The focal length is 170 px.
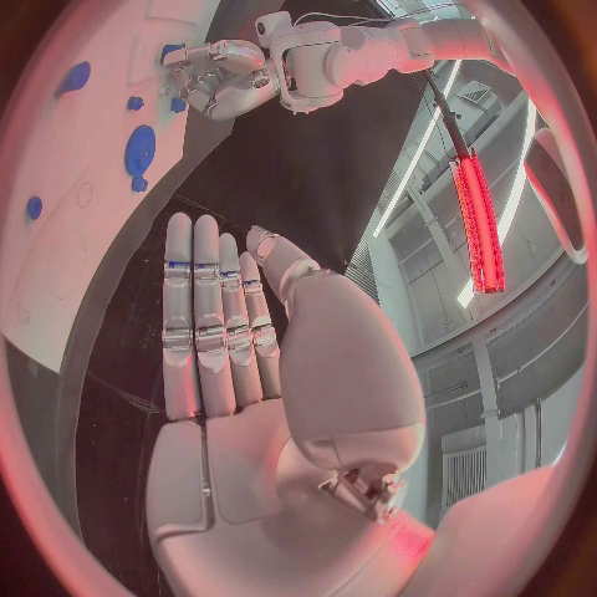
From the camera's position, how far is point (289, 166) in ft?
2.783

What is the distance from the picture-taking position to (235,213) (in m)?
0.901

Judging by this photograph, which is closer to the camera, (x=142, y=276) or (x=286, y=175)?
(x=142, y=276)

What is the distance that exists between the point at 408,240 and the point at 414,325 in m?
1.105

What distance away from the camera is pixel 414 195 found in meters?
1.866

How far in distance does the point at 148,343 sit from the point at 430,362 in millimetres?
2346

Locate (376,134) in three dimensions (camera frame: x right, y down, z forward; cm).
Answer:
(55.6, -87.4, 83.6)

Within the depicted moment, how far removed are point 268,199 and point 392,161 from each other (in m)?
0.933

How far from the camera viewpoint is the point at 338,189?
989 millimetres

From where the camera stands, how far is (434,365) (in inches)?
54.94

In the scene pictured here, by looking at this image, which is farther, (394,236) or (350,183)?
(394,236)

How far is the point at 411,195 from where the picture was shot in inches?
75.31

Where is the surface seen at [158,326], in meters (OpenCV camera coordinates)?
(-0.608, 0.103, 0.609)

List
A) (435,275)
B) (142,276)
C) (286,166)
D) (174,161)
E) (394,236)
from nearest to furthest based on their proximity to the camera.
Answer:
(174,161) → (142,276) → (286,166) → (435,275) → (394,236)

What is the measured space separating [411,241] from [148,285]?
3.139 meters

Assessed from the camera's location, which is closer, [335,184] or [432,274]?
[335,184]

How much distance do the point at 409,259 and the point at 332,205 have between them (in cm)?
206.7

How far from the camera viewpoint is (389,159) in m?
0.936

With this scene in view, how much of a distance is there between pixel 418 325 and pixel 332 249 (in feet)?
6.062

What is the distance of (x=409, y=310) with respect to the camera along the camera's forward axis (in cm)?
211.1

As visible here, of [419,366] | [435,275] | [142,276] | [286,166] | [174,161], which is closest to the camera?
[174,161]

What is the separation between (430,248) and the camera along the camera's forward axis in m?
2.021

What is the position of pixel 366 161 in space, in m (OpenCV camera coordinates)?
(0.490, -0.736, 0.918)
